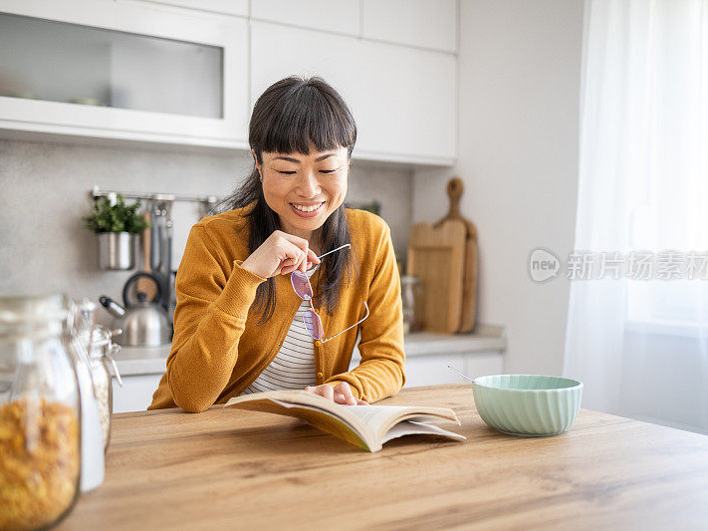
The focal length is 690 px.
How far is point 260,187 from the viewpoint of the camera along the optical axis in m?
1.70

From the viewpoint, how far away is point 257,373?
63.5 inches

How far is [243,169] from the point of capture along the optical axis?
9.56 feet

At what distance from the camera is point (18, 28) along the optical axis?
7.42 feet

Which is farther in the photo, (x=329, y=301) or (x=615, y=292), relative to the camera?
(x=615, y=292)

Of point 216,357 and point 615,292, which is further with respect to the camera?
point 615,292

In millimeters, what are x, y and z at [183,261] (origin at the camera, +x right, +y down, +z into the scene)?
(-383, -9, 1555)

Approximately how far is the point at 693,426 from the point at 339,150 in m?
1.36

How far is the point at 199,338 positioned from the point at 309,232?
443 millimetres

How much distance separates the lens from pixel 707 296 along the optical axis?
201cm

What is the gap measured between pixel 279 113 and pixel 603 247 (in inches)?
51.3

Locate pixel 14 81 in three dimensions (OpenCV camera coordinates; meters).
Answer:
(-1.11, -0.60, 2.26)

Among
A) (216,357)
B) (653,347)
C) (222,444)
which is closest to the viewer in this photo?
(222,444)

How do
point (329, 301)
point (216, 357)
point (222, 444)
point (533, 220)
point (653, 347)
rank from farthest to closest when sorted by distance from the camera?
point (533, 220), point (653, 347), point (329, 301), point (216, 357), point (222, 444)

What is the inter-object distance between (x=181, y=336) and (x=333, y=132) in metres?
0.54

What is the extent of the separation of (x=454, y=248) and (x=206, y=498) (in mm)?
2275

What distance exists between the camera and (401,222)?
338cm

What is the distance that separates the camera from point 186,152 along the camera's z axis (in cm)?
283

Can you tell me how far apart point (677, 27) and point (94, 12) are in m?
1.88

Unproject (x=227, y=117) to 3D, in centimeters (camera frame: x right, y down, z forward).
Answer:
(-47, -55, 257)

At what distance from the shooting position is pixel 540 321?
2701 mm

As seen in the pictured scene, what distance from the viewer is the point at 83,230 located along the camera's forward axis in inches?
105
